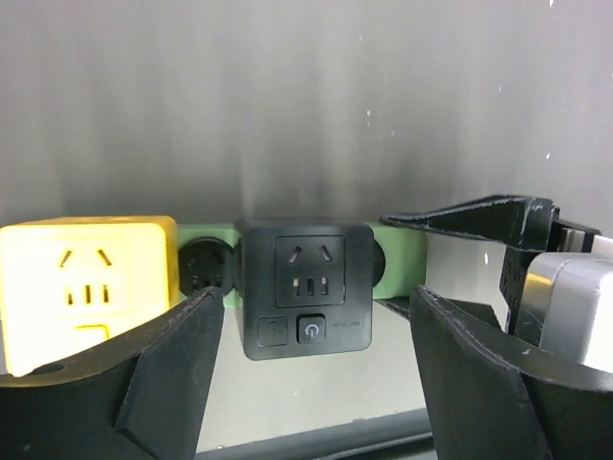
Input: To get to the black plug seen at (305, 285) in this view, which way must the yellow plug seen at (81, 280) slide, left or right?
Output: right
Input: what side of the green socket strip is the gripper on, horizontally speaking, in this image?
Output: left
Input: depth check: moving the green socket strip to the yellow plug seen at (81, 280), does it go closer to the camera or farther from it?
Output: closer
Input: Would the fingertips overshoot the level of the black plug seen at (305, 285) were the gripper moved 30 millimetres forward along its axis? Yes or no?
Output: yes
